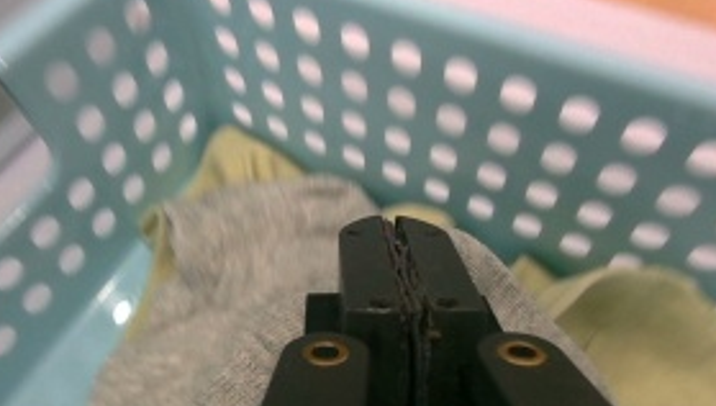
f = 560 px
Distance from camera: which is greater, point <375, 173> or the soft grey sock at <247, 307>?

point <375, 173>

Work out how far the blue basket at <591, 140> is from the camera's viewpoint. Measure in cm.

13.8 centimeters

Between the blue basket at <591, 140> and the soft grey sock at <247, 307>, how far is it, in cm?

9.6 centimeters

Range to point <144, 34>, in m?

0.164 meters

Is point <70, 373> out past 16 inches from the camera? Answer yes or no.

no

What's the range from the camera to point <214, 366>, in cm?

13.0 centimeters

